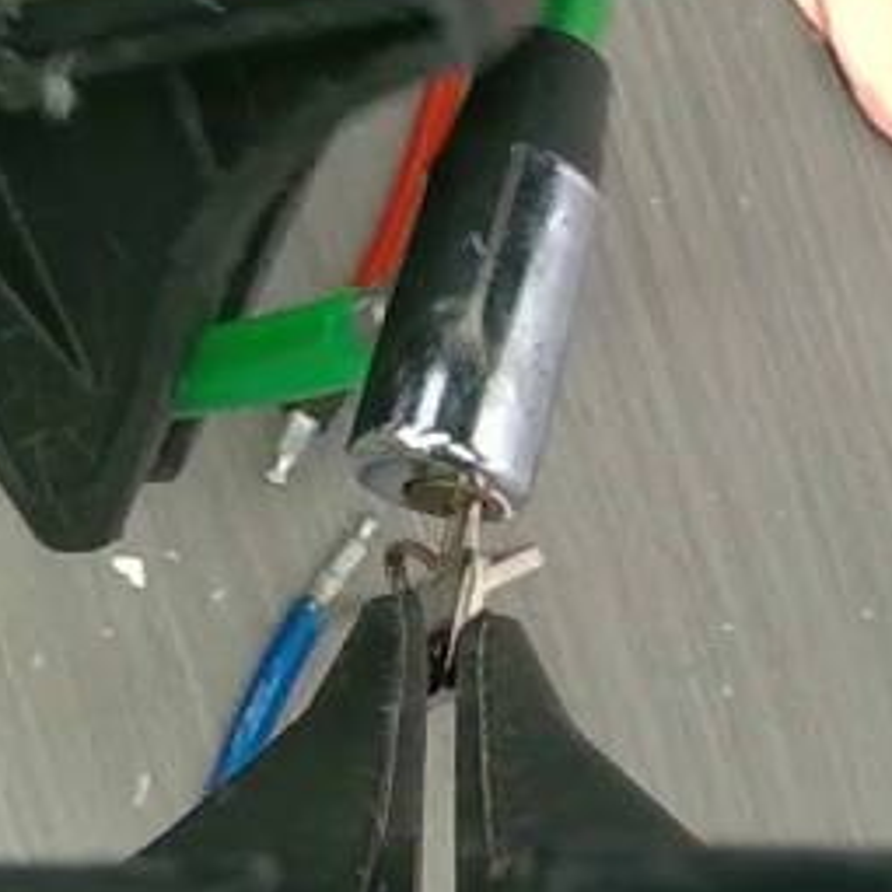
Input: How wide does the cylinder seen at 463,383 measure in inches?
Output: Something like 0.8 in.
